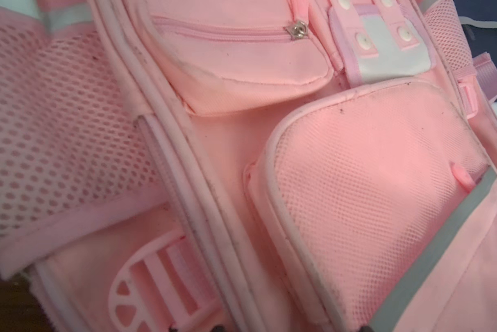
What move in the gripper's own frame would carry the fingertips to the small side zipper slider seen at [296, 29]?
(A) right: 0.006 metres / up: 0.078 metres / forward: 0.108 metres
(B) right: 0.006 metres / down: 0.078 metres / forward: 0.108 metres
(A)
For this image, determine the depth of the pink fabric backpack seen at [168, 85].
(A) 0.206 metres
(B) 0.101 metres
(B)
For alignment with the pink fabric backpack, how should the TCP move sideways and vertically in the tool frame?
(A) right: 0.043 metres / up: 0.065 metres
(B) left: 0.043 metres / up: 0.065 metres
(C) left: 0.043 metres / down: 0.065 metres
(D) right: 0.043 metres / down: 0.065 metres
(B)
